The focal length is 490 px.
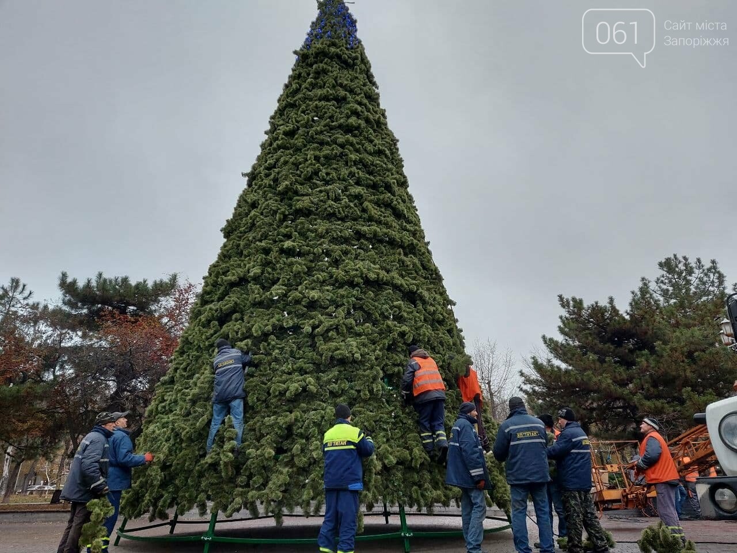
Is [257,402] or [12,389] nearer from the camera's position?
[257,402]

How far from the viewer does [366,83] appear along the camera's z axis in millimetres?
9438

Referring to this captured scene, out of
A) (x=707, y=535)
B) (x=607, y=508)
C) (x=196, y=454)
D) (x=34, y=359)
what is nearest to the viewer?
(x=196, y=454)

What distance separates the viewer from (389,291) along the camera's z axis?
732cm

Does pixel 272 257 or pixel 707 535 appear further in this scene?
pixel 707 535

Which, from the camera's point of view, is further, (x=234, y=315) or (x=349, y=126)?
(x=349, y=126)

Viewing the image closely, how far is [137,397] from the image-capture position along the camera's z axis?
722 inches

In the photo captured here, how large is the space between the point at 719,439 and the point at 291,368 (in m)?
4.72

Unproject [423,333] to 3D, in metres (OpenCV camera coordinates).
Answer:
(0.82, 0.84, 7.23)

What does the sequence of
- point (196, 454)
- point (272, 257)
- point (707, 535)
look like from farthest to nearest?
point (707, 535) > point (272, 257) > point (196, 454)

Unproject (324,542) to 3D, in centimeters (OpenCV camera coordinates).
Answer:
(-49, 296, 540)

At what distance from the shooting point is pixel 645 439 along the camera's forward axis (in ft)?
23.8

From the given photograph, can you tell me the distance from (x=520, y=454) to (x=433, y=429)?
3.75 ft

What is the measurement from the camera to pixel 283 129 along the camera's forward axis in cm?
858

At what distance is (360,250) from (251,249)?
1705mm

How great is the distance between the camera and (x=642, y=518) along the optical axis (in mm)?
13359

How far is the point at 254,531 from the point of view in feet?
28.4

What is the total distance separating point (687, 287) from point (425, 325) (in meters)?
32.0

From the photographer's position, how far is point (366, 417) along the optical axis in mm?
6273

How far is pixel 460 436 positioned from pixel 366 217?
12.0 ft

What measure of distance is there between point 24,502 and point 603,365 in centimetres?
3288

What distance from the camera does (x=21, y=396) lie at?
51.1 feet

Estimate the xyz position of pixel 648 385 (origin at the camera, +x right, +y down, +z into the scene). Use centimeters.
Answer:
(1101, 428, 1916)
